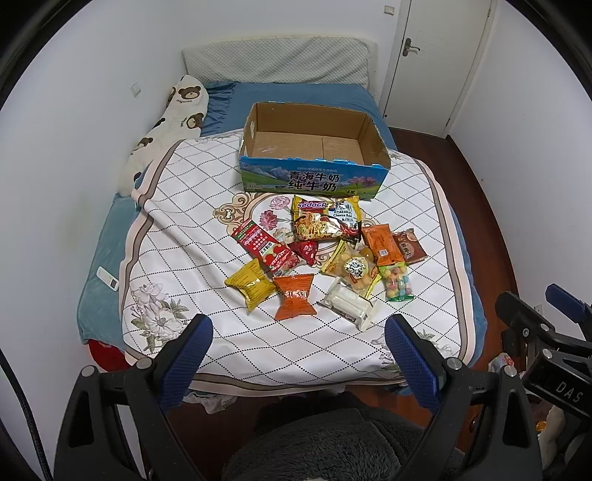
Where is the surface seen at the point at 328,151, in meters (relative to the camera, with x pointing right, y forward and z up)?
(0.086, 0.585, 0.274)

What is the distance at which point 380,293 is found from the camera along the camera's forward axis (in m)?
0.49

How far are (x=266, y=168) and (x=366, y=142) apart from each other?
0.31m

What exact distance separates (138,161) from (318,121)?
36.09 inches

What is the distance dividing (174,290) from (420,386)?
47.6 cm

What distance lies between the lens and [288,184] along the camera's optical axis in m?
0.49

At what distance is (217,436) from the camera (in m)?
0.88

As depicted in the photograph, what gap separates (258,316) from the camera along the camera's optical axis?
45.0cm

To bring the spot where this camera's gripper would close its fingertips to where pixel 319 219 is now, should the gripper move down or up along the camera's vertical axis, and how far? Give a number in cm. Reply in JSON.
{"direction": "up", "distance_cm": 10.5}

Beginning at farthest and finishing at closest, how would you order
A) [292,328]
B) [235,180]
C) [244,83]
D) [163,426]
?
[244,83] → [235,180] → [292,328] → [163,426]

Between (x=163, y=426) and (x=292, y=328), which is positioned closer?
(x=163, y=426)

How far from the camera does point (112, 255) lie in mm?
728

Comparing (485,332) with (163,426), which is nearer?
(163,426)

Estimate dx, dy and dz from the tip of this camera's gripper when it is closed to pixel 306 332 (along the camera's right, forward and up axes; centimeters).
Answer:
(1.9, 30.2, -12.7)

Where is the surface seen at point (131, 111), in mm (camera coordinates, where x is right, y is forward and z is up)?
(-909, 828, 766)

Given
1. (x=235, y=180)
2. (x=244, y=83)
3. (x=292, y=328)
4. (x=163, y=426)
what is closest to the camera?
(x=163, y=426)

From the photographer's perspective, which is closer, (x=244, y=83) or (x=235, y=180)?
(x=235, y=180)

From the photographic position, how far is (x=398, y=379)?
400mm

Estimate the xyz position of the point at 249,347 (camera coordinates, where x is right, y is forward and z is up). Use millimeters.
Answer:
(-94, 418, -192)

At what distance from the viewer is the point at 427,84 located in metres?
1.39

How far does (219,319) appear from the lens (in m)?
0.43

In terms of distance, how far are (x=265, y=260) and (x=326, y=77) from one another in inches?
66.44

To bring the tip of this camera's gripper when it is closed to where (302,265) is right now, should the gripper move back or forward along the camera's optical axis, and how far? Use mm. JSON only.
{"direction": "forward", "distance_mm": 351}

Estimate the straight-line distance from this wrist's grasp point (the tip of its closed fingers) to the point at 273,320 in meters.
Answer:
0.34

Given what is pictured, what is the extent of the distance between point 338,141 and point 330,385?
637 mm

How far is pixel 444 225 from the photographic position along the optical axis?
528mm

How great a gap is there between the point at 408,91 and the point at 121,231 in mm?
2349
